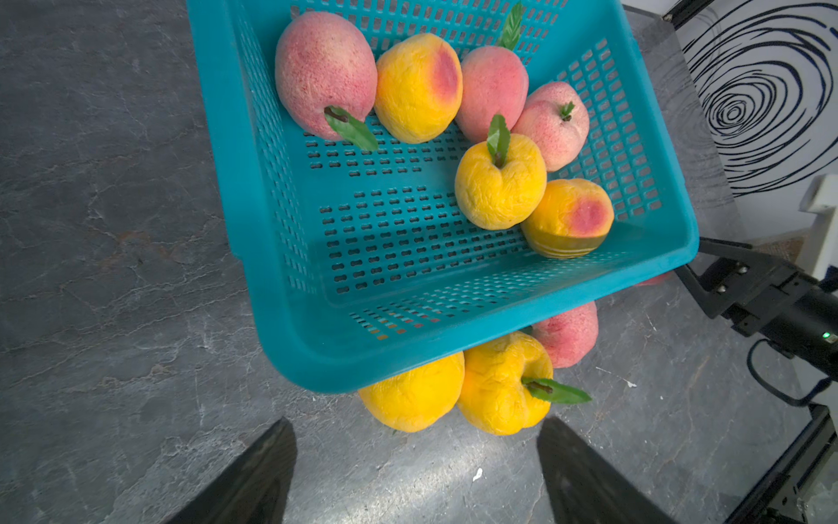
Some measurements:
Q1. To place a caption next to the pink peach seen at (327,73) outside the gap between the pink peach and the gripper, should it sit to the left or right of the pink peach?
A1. left

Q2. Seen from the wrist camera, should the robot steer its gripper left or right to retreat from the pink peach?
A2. right

